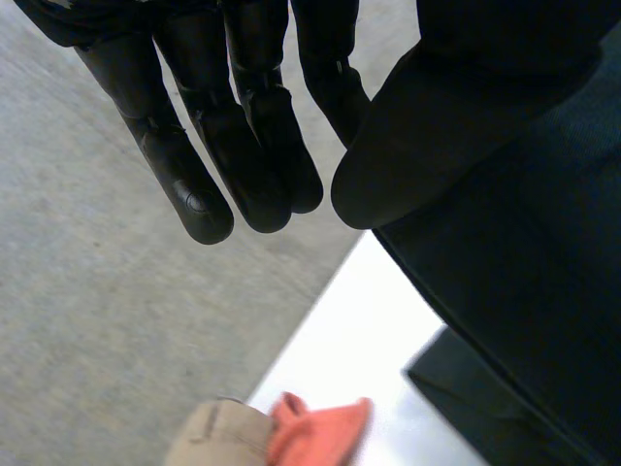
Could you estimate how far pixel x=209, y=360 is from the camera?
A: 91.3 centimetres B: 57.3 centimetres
B: 57.3 centimetres
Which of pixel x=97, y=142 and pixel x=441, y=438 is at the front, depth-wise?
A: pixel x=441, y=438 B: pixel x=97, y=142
A: pixel x=441, y=438
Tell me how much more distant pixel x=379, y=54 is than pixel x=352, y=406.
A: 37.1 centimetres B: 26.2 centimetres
A: 37.1 centimetres
